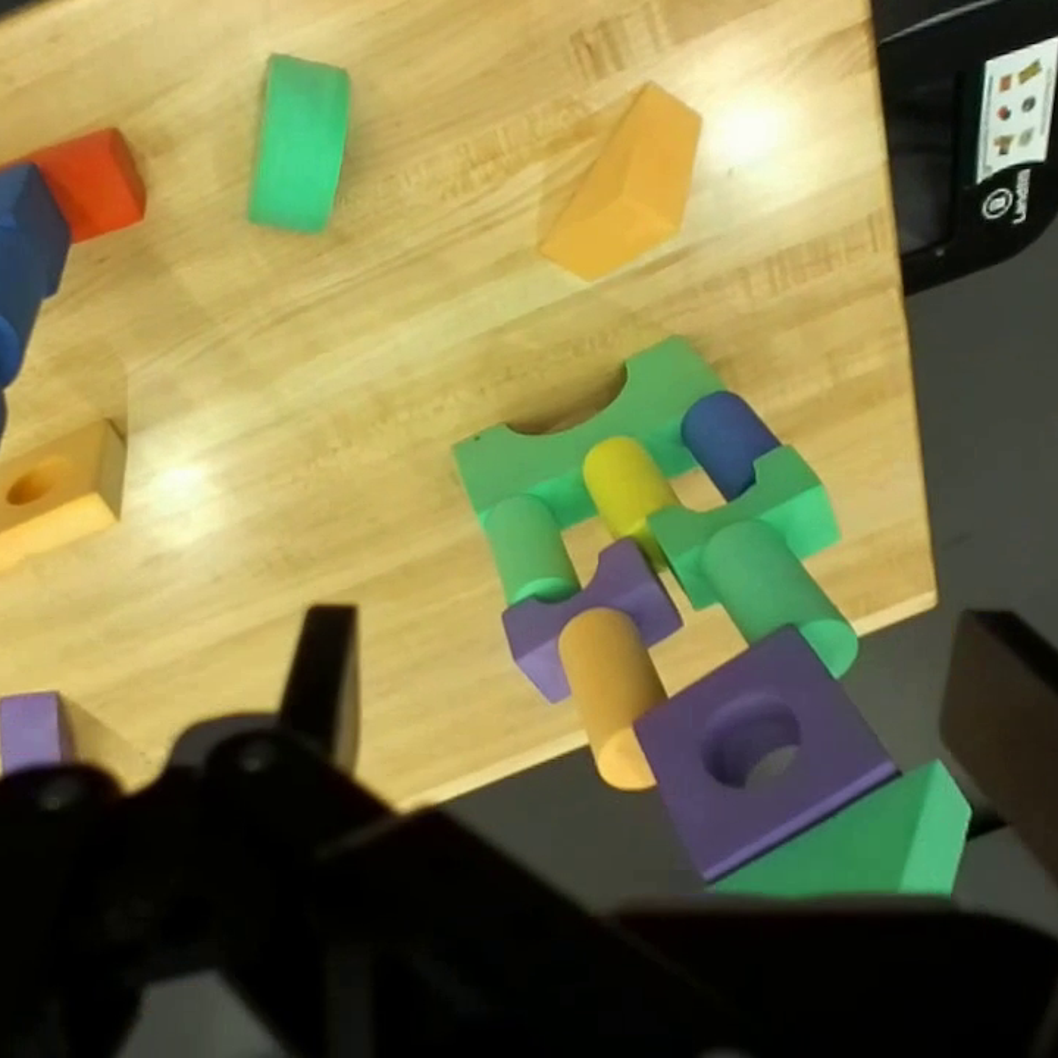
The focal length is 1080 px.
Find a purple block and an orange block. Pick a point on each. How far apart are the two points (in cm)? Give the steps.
Purple block: at (767, 703), depth: about 39.4 cm
Orange block: at (623, 215), depth: about 54.0 cm
Gap across the image: about 22.3 cm
Depth gap = 54.0 - 39.4 = 14.6 cm
Distance = sqrt(gap across the image^2 + depth gap^2) = sqrt(22.3^2 + 14.6^2) = 26.7 cm
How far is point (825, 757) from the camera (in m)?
0.36
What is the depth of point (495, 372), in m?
0.63
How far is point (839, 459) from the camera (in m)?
0.71
